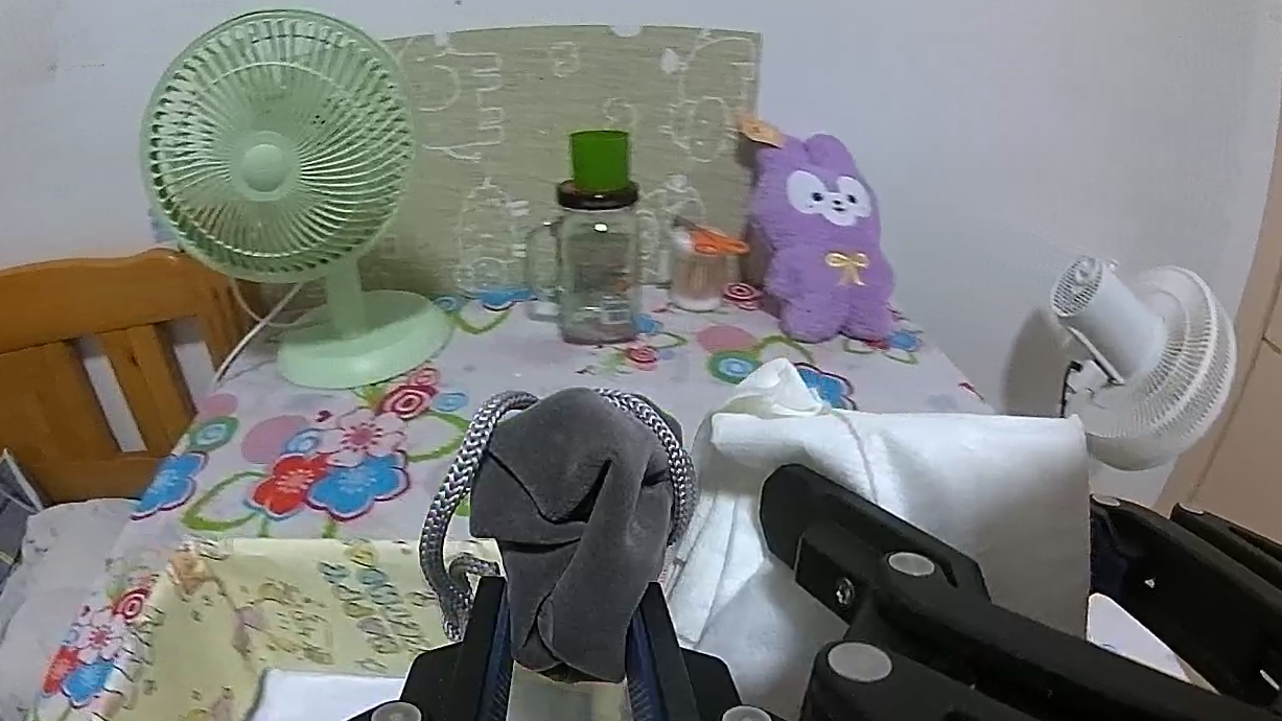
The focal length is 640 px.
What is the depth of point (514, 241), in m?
0.674
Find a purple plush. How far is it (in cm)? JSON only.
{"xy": [814, 211], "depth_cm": 56.0}
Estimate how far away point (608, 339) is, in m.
0.583
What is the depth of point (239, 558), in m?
0.252
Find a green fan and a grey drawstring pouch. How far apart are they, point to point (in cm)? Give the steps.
Green fan: pixel (280, 136), depth: about 37.7 cm
Grey drawstring pouch: pixel (569, 490), depth: about 10.2 cm
Difference in the image plane: about 28.6 cm
Depth difference = 37.7 - 10.2 = 27.5 cm
Total distance = sqrt(difference in the image plane^2 + depth difference^2) = sqrt(28.6^2 + 27.5^2) = 39.7 cm
